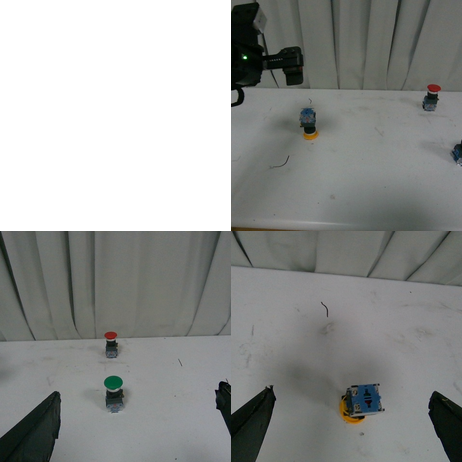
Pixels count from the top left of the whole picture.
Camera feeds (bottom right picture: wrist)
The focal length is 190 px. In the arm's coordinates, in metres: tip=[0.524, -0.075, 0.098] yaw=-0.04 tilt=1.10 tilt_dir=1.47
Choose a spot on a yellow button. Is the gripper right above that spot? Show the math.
Yellow button: pixel (364, 402)
Spot straight below the gripper: (320, 437)
Gap right in the image ≈ 0.037 m
Gap up in the image ≈ 0.025 m
Image right, in the arm's axes = (cos(yaw), sin(yaw)) = (cos(-0.04), sin(-0.04)) = (0.999, -0.040)
Image up, in the arm's axes = (-sin(yaw), cos(yaw)) = (0.040, 0.999)
Move = gap right * image right + gap up * image up = 0.037 * (0.999, -0.040) + 0.025 * (0.040, 0.999) = (0.038, 0.023) m
New position = tip + move = (0.524, -0.075) + (0.038, 0.023) = (0.562, -0.052) m
Length of the move = sqrt(0.038^2 + 0.023^2) = 0.044 m
Lined up (within 0.02 m)? 0.044 >= 0.02, so no
